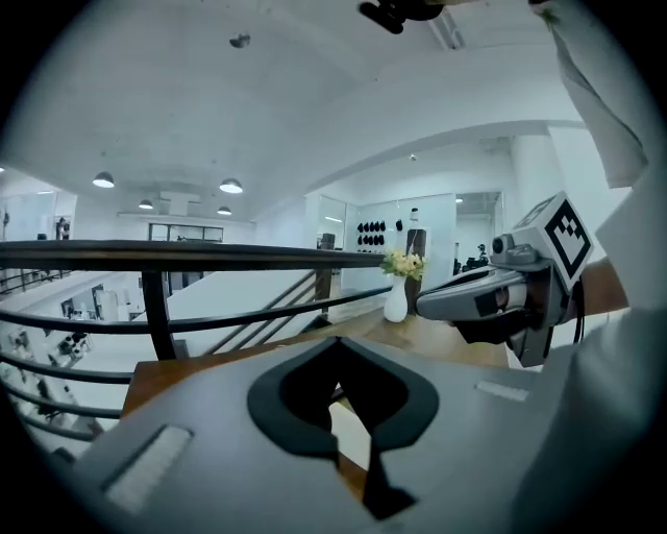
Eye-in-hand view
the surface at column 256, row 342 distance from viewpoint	1.76 m
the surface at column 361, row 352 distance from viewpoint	0.08 m
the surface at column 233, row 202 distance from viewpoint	4.94 m
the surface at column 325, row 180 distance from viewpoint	2.40 m
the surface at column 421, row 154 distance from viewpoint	2.52 m
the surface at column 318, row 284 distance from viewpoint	2.45 m
